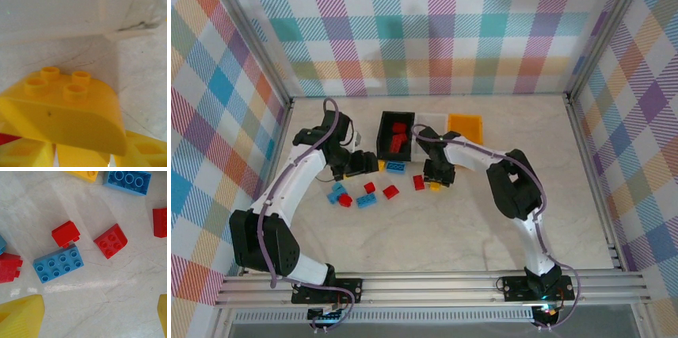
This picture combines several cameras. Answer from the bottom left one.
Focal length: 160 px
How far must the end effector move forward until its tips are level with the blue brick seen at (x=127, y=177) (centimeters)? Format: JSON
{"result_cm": 17.0}
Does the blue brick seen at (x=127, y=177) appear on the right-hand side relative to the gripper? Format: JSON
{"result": true}
